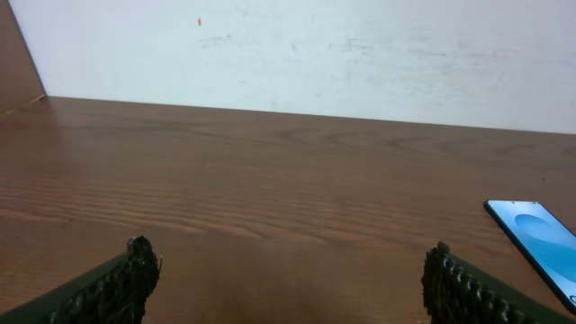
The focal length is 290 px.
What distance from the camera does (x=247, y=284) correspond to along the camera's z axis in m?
0.27

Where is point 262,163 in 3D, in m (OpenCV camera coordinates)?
(-0.044, 0.002, 0.448)

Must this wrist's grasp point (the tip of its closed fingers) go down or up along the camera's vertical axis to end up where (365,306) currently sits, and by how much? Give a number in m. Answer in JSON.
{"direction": "down", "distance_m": 0.096}

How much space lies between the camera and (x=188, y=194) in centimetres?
37.6

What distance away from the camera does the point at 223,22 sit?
1.761ft

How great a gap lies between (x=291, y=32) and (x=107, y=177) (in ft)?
1.28

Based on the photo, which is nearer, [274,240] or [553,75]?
[274,240]

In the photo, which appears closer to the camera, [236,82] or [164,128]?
[164,128]

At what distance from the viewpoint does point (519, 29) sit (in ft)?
1.71

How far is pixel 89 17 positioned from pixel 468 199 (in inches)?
28.18

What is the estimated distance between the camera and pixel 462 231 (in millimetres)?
348

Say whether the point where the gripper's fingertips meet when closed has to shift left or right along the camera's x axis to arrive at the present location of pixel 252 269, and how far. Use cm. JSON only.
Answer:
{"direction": "left", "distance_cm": 3.7}

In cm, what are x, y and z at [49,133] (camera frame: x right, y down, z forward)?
(-40.8, -4.8, 48.7)

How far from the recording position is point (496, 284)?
0.07 metres

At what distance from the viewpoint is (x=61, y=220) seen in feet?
1.07

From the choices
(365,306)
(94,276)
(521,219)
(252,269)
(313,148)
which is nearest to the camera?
(94,276)

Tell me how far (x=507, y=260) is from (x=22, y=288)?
476mm

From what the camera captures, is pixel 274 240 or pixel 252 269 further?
pixel 274 240

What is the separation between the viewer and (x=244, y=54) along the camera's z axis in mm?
566

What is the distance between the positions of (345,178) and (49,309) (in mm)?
390

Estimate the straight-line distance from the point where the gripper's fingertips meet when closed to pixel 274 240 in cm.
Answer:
23.1

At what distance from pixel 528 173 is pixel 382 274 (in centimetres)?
35.8

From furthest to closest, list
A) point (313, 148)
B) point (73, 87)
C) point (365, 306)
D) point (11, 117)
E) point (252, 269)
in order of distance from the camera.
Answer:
point (73, 87) > point (11, 117) > point (313, 148) > point (252, 269) > point (365, 306)

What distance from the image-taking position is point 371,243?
0.33 m

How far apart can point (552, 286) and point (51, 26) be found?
85.3 cm

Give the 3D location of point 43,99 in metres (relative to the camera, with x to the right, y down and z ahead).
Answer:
(-0.520, -0.132, 0.607)

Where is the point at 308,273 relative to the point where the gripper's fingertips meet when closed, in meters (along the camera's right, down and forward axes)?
(0.018, 0.075, 0.192)
